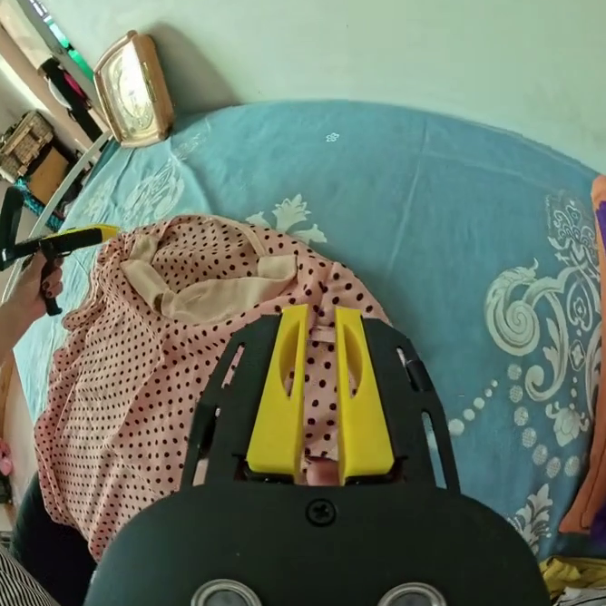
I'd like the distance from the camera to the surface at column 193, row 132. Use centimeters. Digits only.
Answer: 55.1
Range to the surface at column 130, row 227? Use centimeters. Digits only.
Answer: 47.9
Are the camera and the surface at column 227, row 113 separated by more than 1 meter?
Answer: no
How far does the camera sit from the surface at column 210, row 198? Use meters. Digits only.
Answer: 0.404
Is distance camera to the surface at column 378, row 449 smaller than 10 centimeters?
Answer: yes
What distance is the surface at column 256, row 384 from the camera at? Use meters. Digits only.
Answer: 0.079
